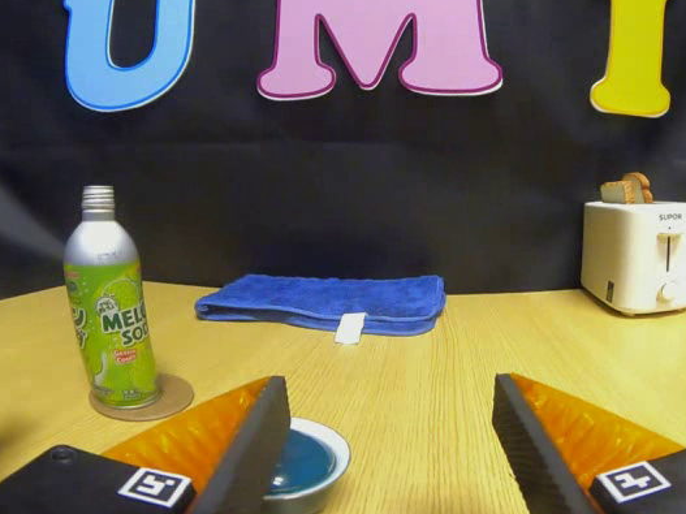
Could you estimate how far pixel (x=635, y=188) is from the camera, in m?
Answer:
It's about 0.500 m away.
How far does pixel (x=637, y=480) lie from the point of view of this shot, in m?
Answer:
Roughly 0.061 m from the viewpoint.
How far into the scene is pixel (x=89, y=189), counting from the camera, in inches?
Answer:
Looks like 11.0 in.
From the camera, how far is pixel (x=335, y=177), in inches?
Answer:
Somewhere near 25.7 in.
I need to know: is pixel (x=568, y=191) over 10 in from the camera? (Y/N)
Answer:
Y
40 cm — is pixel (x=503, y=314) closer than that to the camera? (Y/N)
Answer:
N
